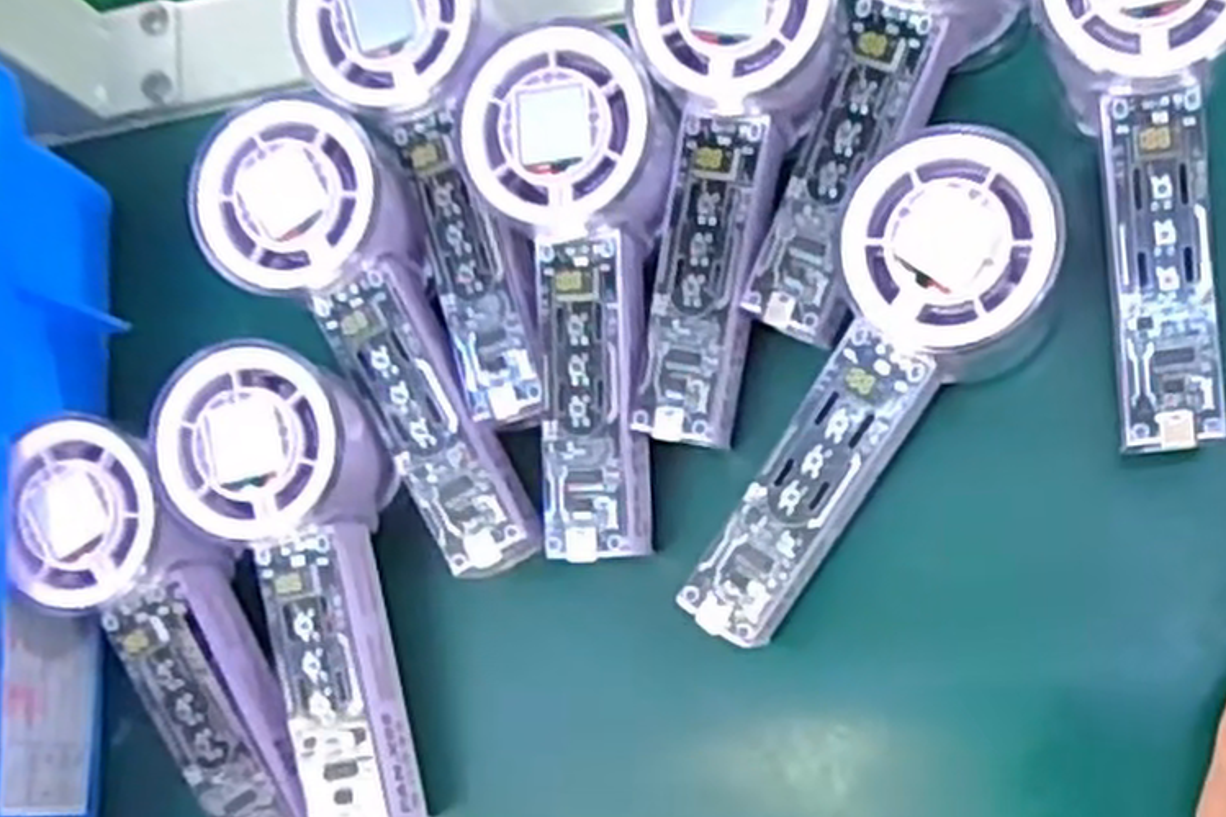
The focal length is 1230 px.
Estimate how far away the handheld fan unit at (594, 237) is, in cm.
35.2
